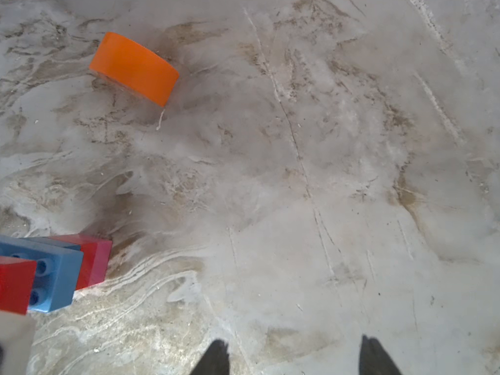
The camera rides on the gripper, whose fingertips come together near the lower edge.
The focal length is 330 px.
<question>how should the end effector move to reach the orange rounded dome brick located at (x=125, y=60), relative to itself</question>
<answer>Left by 0.135 meters; up by 0.042 meters; forward by 0.200 meters</answer>
